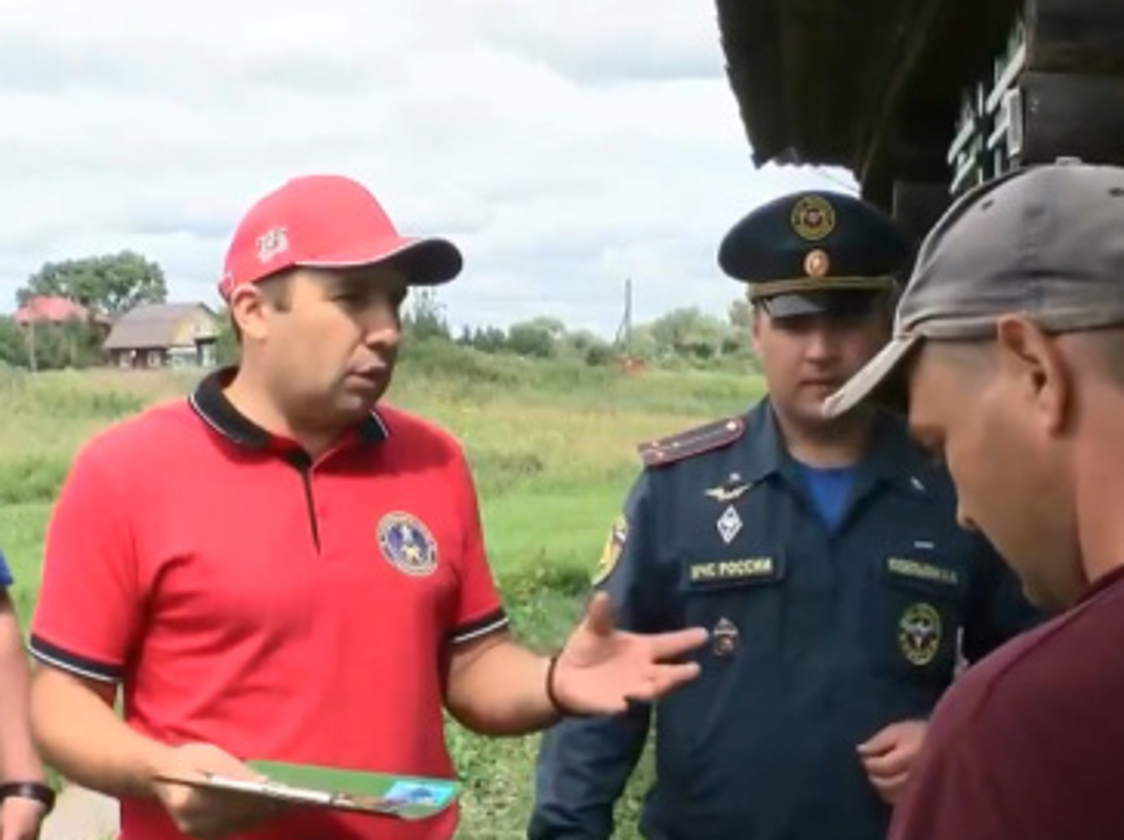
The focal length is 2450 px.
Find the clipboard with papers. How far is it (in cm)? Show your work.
Pixel: (337, 789)
Endpoints: (164, 776), (457, 798)
Size in pixels = √((457 - 164)² + (798 - 776)²) = 294 px
Real size ≈ 26.1 cm
Distance from the camera = focal length × real size / size in pixels = 2450 × 26.1 / 294 = 217.5 cm
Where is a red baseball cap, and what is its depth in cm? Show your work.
Pixel: (331, 235)
Endpoints: (238, 229), (460, 250)
Size in pixels = √((460 - 238)² + (250 - 229)²) = 223 px
Real size ≈ 21.2 cm
Distance from the camera = focal length × real size / size in pixels = 2450 × 21.2 / 223 = 232.9 cm
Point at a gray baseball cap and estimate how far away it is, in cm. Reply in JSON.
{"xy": [1048, 263], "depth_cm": 159.6}
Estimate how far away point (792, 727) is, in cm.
271.2
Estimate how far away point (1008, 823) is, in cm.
150.9
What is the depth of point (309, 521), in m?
2.400
